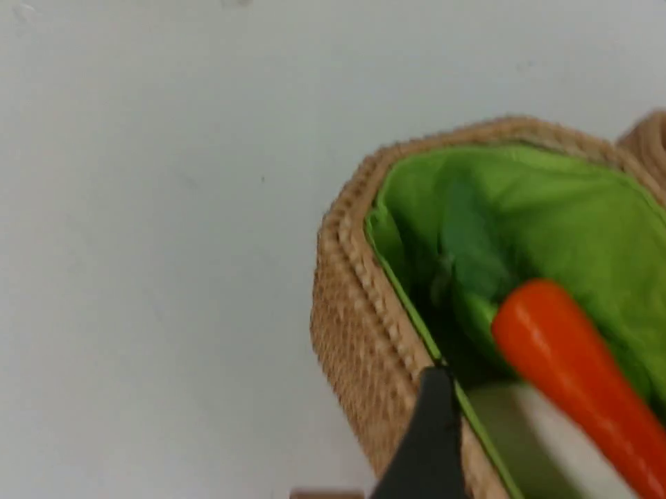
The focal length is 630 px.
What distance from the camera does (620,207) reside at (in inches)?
13.07

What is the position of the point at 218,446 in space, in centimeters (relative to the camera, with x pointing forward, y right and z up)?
(35.7, -6.4, -11.1)

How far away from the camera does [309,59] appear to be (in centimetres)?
54.7

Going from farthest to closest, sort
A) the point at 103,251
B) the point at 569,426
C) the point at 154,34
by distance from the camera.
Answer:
the point at 154,34
the point at 103,251
the point at 569,426

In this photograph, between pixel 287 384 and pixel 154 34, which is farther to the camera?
pixel 154 34

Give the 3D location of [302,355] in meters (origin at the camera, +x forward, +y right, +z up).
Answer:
(0.388, -0.019, -0.066)

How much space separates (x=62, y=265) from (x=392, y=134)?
257 mm

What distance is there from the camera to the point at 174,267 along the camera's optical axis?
42.1 cm

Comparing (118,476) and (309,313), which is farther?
(309,313)

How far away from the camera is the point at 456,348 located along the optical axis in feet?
1.23

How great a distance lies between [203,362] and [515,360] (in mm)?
184

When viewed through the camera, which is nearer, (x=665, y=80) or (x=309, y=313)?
(x=309, y=313)

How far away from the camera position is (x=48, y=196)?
0.45m

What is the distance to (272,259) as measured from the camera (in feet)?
1.40

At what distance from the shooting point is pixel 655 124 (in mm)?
417

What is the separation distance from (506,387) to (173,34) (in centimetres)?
41.9

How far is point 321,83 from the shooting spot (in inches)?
20.88

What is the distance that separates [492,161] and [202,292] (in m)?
0.20

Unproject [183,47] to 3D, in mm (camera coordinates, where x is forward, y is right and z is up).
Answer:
(549, -126, 171)

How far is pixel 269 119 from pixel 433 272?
209 millimetres

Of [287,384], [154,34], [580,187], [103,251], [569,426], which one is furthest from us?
[154,34]

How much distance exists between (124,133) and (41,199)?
79 mm

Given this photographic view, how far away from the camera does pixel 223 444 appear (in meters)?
0.36
